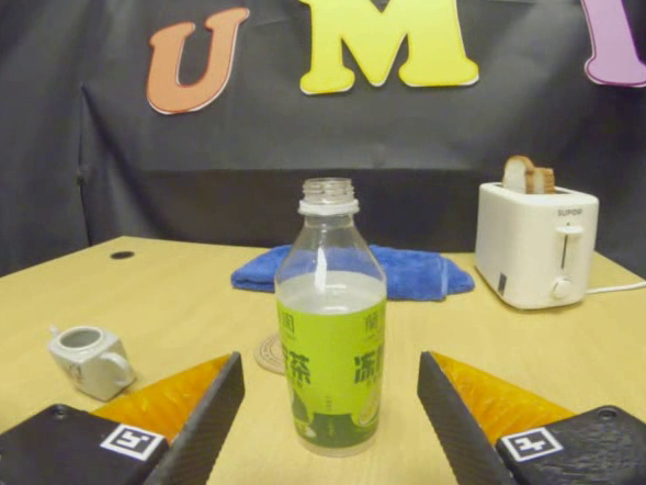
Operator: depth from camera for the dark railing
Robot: Can't see any dark railing
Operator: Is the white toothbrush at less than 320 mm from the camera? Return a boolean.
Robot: Not in this picture
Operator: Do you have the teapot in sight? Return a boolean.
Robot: True
